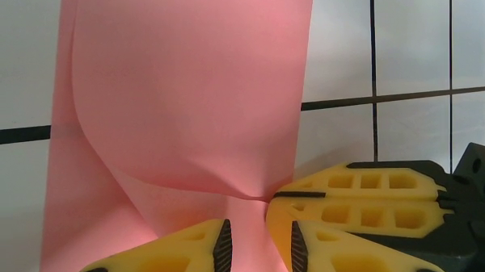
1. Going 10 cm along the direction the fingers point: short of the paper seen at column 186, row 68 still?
nope
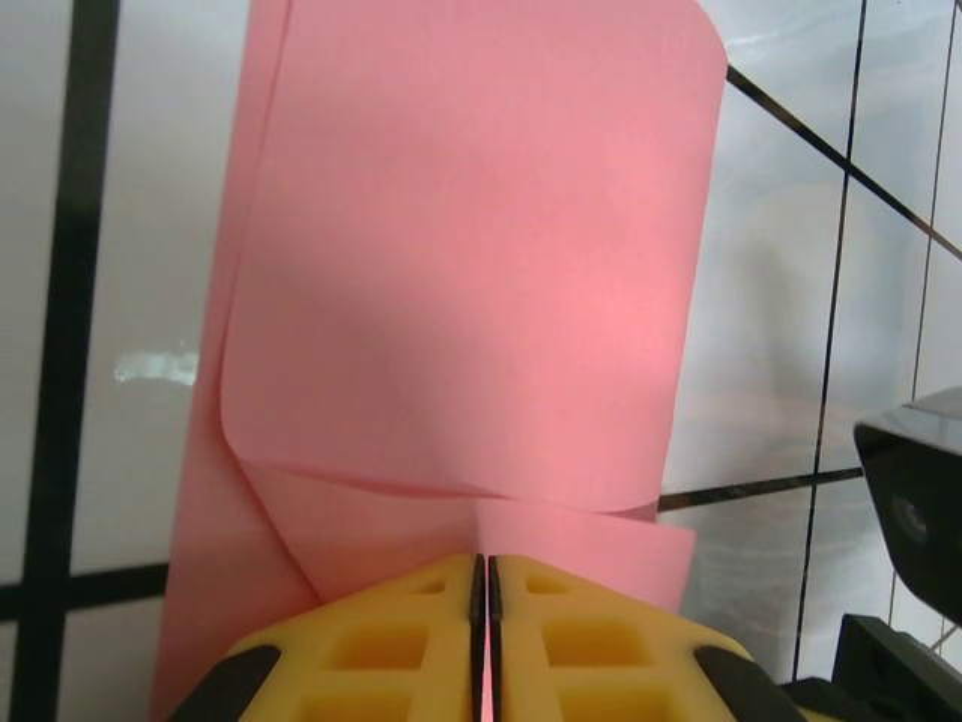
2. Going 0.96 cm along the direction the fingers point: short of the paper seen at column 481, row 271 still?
yep
